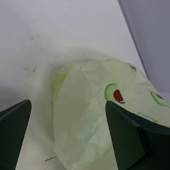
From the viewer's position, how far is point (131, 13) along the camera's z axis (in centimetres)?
44.8

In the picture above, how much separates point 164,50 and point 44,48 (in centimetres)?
51.2

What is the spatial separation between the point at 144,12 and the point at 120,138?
442 mm

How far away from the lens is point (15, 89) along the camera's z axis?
0.179 m

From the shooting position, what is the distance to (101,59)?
34.9 centimetres

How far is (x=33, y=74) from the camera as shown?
19.9 cm

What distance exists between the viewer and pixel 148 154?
0.067 meters

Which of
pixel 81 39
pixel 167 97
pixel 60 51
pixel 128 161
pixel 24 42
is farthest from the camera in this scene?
pixel 167 97

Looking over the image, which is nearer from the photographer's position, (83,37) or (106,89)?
(106,89)

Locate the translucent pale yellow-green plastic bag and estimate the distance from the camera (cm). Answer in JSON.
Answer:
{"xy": [85, 117], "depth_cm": 19.3}

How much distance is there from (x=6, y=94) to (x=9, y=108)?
7.2 centimetres

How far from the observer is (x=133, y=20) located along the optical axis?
471 mm

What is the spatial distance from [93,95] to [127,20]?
36.4 cm

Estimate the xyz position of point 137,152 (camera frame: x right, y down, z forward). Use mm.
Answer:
(29, 38, 78)

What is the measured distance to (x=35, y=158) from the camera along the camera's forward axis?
8.49 inches

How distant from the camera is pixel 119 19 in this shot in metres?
0.407

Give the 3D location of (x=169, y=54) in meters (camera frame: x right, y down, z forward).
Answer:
(0.328, -0.120, 0.564)

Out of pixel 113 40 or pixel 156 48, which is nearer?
pixel 113 40
